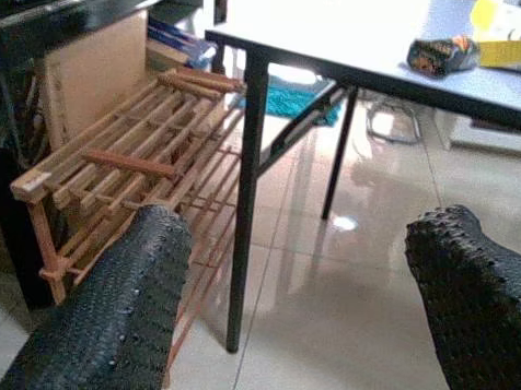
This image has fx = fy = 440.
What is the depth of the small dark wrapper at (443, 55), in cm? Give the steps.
Real span ≈ 4.0 cm
Edges: (442, 39), (445, 75)
Apparent span = √((445 - 442)² + (75 - 39)²) = 36 px
Depth = focal length · real span / apparent span = 440 · 4.0 / 36 = 48.9 cm
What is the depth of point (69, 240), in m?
0.79
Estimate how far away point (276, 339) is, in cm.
101.2
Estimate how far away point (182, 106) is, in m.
0.98
